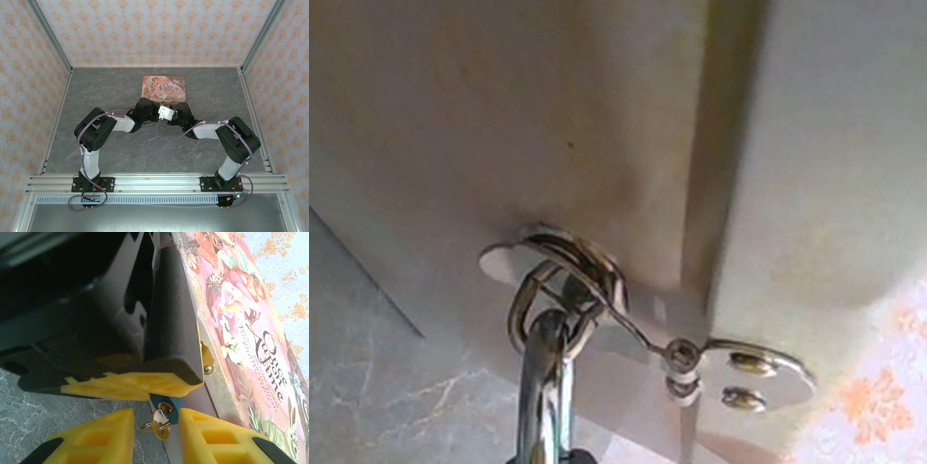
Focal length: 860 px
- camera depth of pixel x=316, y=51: 8.7 centimeters
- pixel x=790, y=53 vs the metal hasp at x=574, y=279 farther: The metal hasp at x=574, y=279
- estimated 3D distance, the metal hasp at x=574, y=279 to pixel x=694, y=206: 2.4 centimeters
